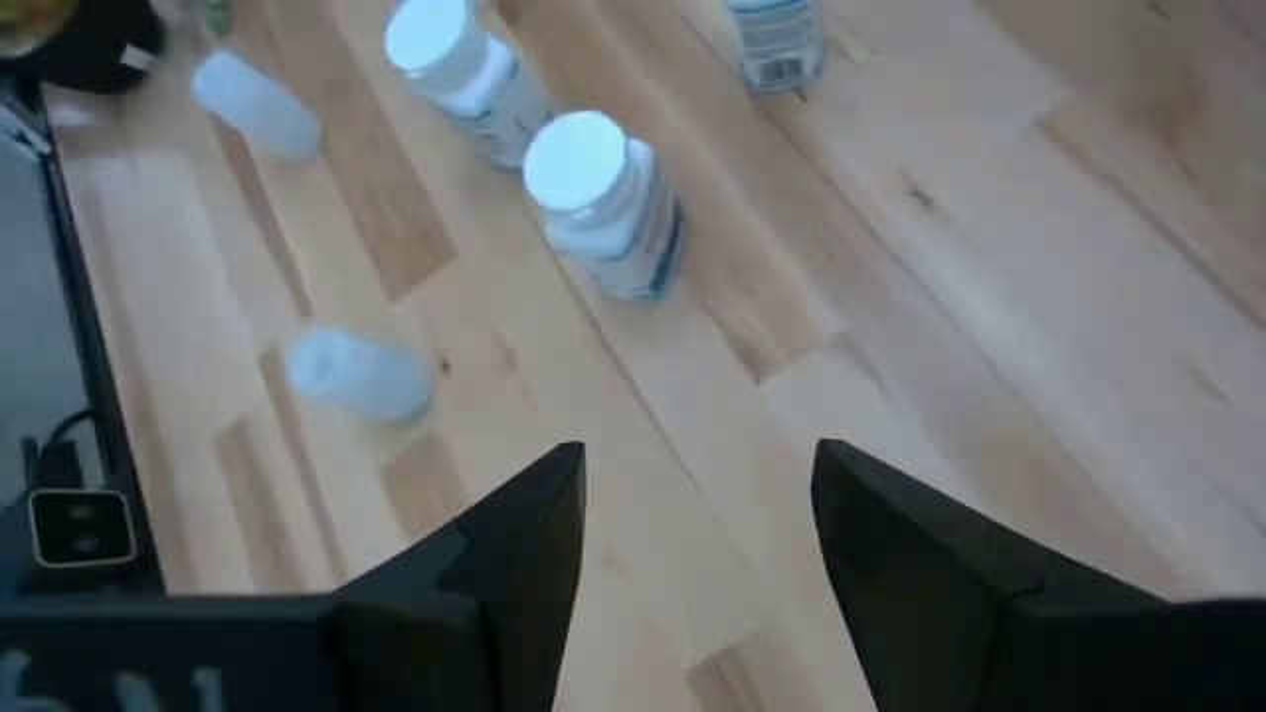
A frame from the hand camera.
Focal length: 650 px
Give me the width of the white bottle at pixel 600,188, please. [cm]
~5 cm.

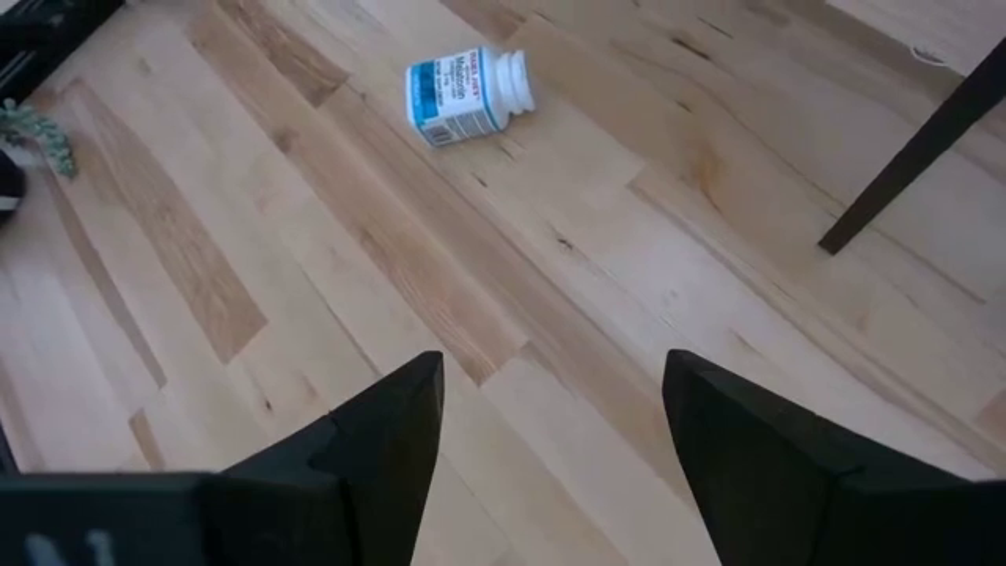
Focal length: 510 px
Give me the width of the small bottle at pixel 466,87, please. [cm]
~5 cm.

